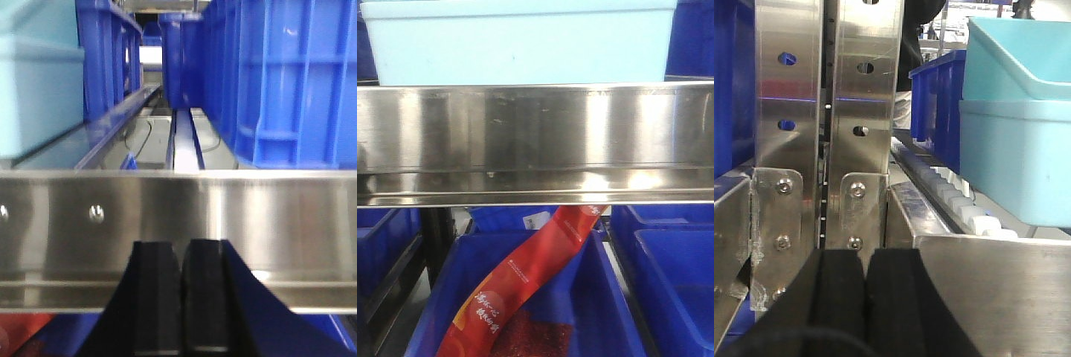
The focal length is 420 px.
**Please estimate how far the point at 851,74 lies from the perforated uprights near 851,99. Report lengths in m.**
0.018 m

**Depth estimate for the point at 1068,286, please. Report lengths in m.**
0.232 m

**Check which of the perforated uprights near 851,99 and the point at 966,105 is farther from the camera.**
The point at 966,105

